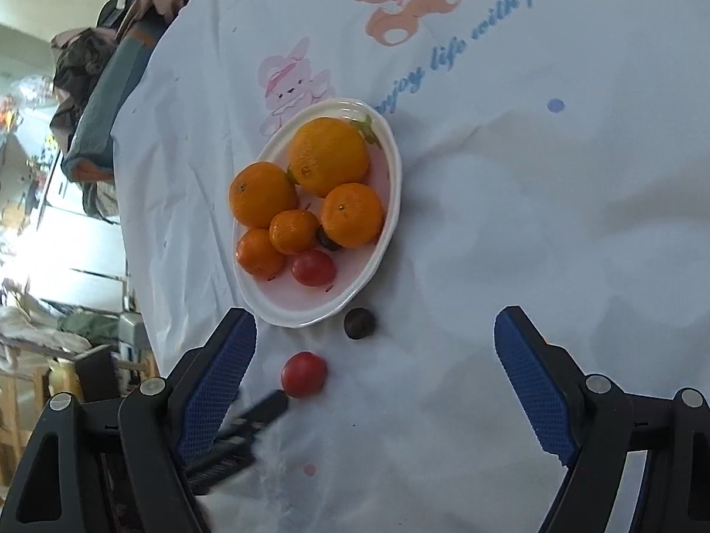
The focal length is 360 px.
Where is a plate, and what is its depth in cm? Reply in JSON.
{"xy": [279, 301], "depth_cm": 29.3}
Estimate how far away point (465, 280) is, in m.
0.202
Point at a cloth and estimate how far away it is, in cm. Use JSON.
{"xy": [612, 84], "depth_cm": 16.5}
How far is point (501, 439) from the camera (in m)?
0.157
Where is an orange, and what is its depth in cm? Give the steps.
Position in the image: (329, 155)
Edge pixels: (290, 170), (362, 138)
Size in pixels = √((362 - 290)² + (170 - 138)²) = 79 px
True size ≈ 6.0 cm
Distance = focal length · true size / size in pixels = 360 · 6.0 / 79 = 27.3 cm
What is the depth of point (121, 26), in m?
0.693
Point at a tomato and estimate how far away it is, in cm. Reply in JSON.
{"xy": [306, 370], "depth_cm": 24.9}
